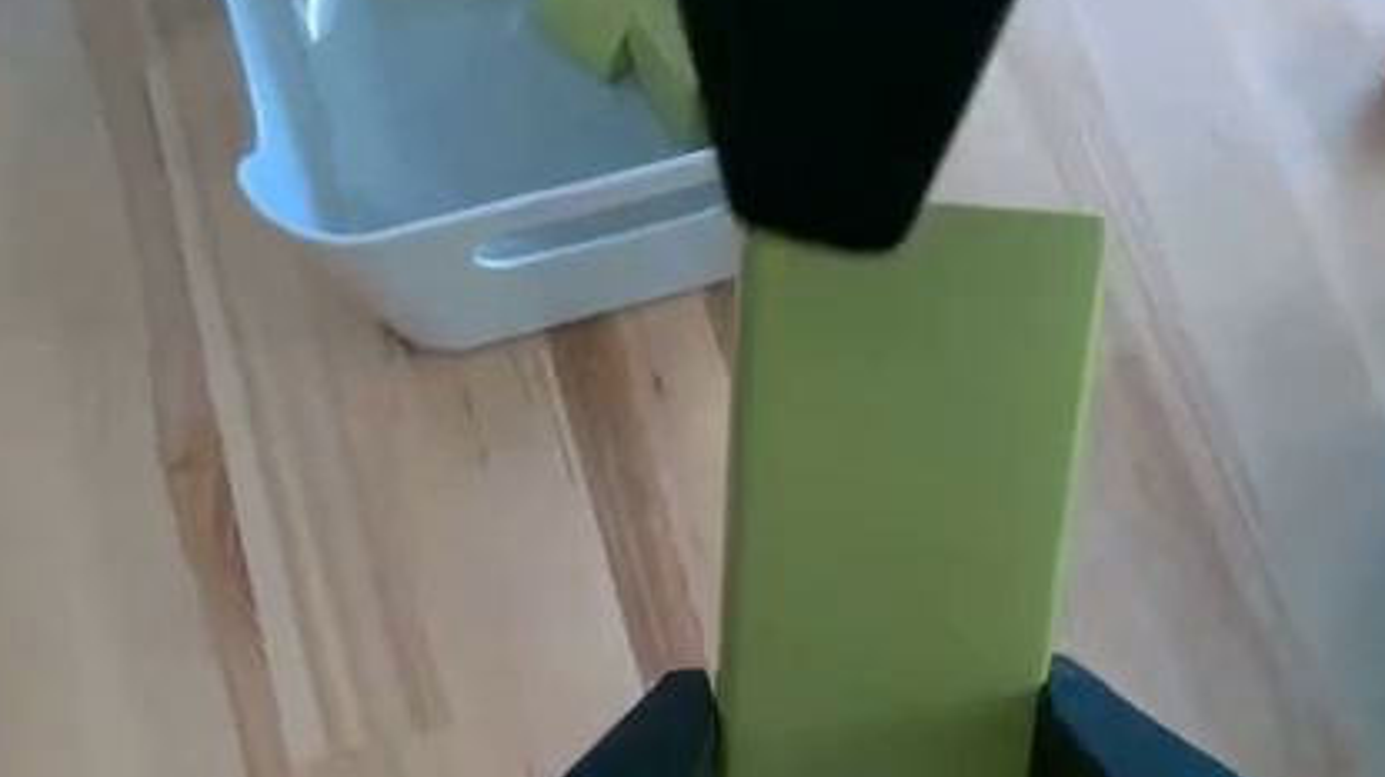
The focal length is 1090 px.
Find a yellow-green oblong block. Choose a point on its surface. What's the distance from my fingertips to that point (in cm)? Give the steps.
Where the fingertips would meet: pixel (854, 712), depth ≈ 10.9 cm
Yellow-green oblong block: pixel (906, 525), depth ≈ 9.4 cm
Ahead = object depth - fingertip depth = 9.4 - 10.9 = -1.5 cm
Right of the fingertips ≈ 0.3 cm
Down from the fingertips ≈ -1.9 cm
Distance = √(ahead² + right² + down²) = √((-1.5)² + 0.3² + (-1.9)²) = 2.4 cm
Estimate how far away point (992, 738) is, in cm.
9.4
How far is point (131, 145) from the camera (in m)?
0.293
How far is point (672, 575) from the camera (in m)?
0.281
